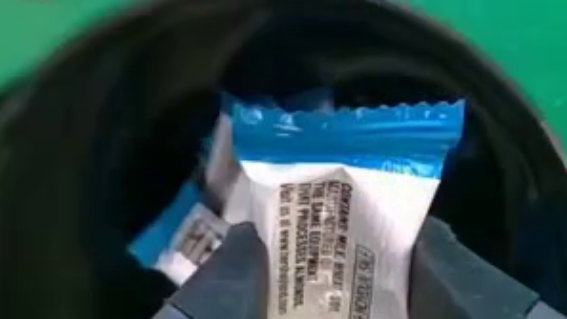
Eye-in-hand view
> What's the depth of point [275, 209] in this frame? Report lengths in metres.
That's 0.101 m.
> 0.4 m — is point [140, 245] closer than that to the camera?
Yep
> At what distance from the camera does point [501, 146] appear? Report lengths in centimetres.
15.1 cm.
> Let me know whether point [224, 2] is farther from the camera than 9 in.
Nope
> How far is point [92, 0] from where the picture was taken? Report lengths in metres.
Around 0.266 m.
